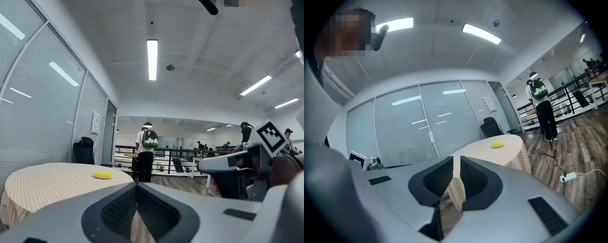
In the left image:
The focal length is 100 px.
Operator: Depth-wise, which is further back, the black chair at (84, 149) or the green backpack at (147, 144)?
Robot: The green backpack
Operator: How far are the green backpack at (147, 144) and the black chair at (84, 149) from each other (metres)?
Robot: 1.23 metres
Operator: Say how far the point at (50, 111) is from the point at (77, 116). Give it in metres.
Robot: 0.53 metres
Operator: Distance of the point at (77, 116) from the lens (metres)?
Robot: 1.32 metres
Operator: I'd like the distance from the camera to the point at (140, 64). Give it in metres.
Robot: 2.94 metres
Operator: Which is nearer in depth, the point at (50, 111) or the point at (64, 160)?
Robot: The point at (50, 111)
